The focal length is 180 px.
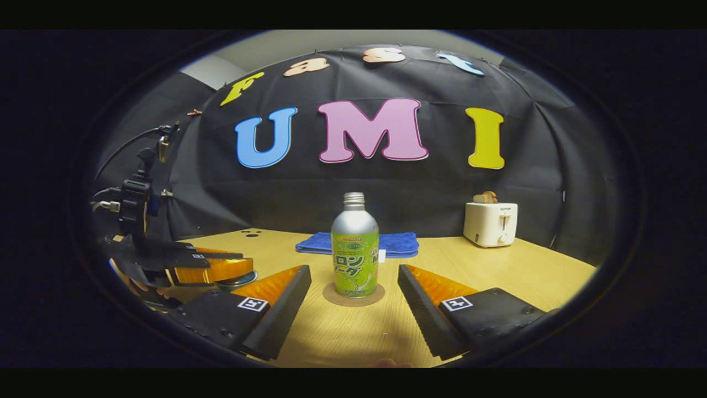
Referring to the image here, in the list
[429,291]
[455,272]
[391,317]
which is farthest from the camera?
[455,272]

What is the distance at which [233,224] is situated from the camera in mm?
689

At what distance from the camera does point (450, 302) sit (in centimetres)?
7.4

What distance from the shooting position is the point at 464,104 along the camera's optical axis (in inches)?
18.03

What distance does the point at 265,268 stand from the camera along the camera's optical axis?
1.187ft

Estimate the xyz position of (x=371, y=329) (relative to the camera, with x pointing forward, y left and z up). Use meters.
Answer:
(0.170, -0.021, -0.182)

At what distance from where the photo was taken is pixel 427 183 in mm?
559

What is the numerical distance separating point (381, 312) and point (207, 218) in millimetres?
825

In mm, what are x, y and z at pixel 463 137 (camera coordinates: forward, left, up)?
(487, -379, 260)

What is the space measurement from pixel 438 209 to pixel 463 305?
0.561 metres

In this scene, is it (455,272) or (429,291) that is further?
(455,272)

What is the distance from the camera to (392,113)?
20.70 inches

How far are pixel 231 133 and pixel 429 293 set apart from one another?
909 millimetres

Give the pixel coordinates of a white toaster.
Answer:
(490,223)

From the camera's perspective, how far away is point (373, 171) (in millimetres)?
584

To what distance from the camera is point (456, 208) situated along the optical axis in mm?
558

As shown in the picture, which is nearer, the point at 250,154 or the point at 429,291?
the point at 429,291

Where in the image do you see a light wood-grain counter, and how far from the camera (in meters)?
[497,265], 0.277 meters

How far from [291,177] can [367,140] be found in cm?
32.4
